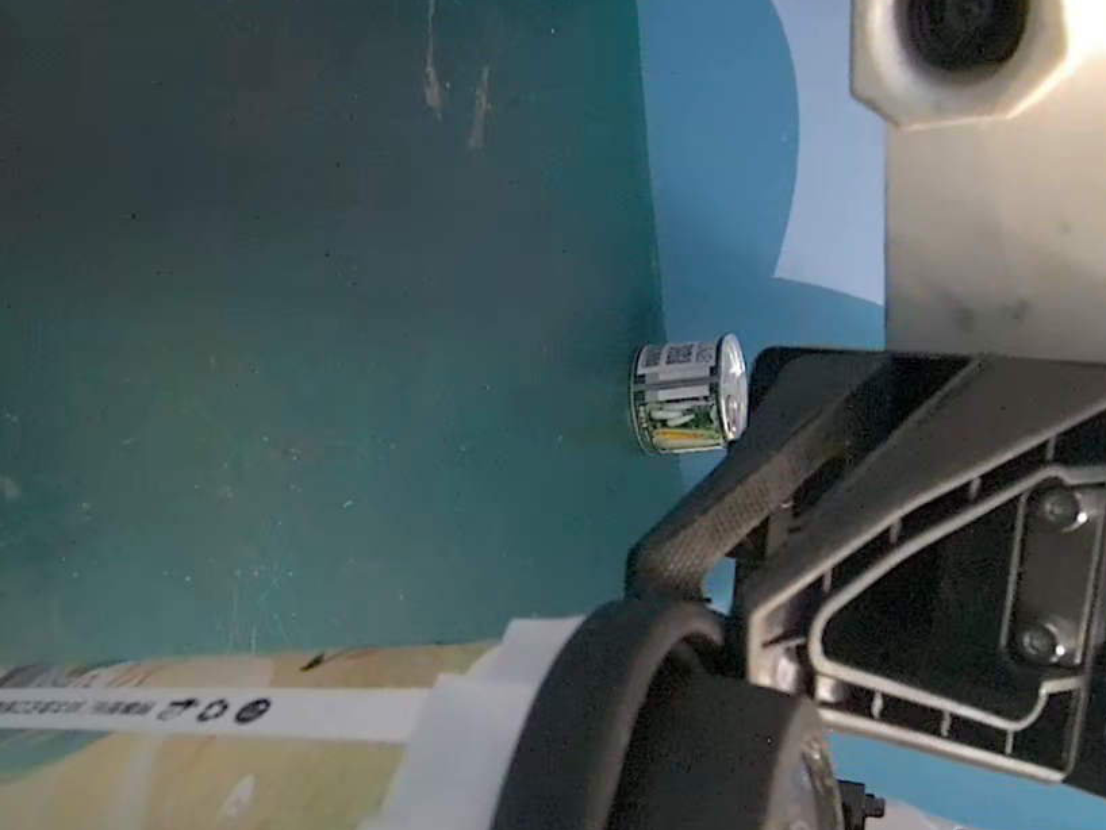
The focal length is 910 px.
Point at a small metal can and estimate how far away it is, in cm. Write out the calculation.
Position in the image: (691, 379)
Edge pixels: (683, 343), (695, 452)
Span in the image = sqrt((695 - 683)^2 + (452 - 343)^2) = 110 px
Actual span ≈ 6.3 cm
Distance = focal length * actual span / span in the image = 910 * 6.3 / 110 = 52.1 cm
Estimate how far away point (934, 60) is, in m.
0.145
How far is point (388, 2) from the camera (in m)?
0.335
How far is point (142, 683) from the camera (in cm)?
14.2
